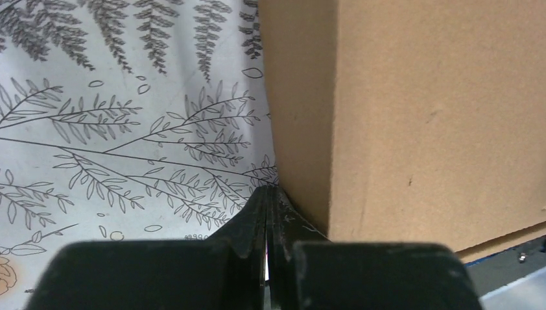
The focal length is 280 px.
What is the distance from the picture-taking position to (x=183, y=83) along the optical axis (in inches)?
4.64

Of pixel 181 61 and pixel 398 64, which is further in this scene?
pixel 181 61

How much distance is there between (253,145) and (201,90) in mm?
36

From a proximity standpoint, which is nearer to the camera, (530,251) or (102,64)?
(102,64)

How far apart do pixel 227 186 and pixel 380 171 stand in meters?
0.074

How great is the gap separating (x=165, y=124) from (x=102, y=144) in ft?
0.087

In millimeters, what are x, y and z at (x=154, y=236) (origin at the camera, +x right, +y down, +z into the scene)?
(-60, 41, 140)

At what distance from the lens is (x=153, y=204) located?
13.3cm

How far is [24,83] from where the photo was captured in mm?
100

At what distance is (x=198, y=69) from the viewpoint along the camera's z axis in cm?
11.7

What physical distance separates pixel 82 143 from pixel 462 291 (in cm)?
13.1

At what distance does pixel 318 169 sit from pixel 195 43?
0.071 m

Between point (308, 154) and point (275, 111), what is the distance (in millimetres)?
28

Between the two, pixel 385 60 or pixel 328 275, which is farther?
pixel 385 60

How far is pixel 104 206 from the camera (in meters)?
0.126

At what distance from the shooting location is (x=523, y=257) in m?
0.274

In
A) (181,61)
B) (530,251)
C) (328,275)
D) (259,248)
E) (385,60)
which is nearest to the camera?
(328,275)

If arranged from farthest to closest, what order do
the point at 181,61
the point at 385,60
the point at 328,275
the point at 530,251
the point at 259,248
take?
the point at 530,251 > the point at 181,61 > the point at 385,60 > the point at 259,248 > the point at 328,275

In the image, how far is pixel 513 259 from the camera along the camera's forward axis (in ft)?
0.894

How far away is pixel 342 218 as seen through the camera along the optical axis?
0.359 ft

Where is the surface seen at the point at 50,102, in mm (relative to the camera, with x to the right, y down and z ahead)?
(-84, -20, 105)

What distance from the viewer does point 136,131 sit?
4.68 inches

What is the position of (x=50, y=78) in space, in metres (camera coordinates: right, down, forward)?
(-0.082, -0.028, 0.102)
